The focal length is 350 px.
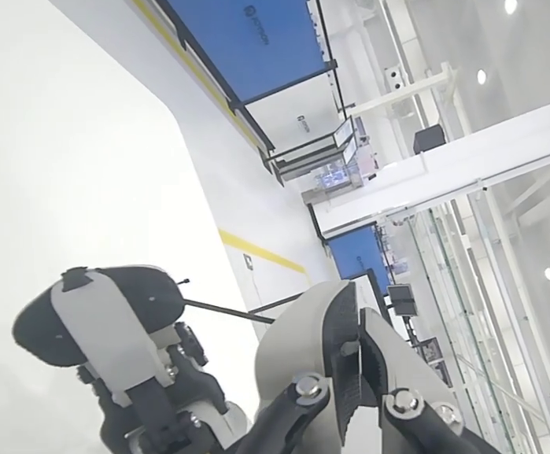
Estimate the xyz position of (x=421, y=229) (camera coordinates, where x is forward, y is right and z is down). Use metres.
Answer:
(4.163, 1.860, 0.038)

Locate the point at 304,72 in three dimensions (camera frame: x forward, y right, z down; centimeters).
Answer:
(227.6, 21.7, -87.9)

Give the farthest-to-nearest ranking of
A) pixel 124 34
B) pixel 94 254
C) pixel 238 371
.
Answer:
1. pixel 124 34
2. pixel 238 371
3. pixel 94 254

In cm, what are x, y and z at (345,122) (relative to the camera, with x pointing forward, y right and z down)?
(283.9, 58.6, -78.1)

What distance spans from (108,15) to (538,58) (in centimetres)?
329.4

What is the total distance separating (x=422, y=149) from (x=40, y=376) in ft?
11.080

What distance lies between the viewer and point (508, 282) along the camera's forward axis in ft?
12.018

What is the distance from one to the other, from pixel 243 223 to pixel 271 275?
357 mm

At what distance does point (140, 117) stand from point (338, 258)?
309.6 cm

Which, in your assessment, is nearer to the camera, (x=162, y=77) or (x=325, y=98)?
(x=162, y=77)

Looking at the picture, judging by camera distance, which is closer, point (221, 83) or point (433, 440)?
point (433, 440)

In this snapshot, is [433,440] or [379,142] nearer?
[433,440]

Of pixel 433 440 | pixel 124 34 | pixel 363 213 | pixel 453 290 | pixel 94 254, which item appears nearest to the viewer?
pixel 433 440

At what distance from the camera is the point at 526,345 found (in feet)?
11.425

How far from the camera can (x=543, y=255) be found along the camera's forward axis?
3311mm

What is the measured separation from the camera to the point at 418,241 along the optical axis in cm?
416.2

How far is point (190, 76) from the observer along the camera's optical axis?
81.93 inches

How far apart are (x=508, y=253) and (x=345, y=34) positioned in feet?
9.808

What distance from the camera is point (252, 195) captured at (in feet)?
7.616

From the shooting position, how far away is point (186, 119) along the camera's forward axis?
1842 mm

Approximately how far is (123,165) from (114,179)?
1.21 inches

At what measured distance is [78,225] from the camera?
1.239 ft

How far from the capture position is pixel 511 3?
316.9 centimetres
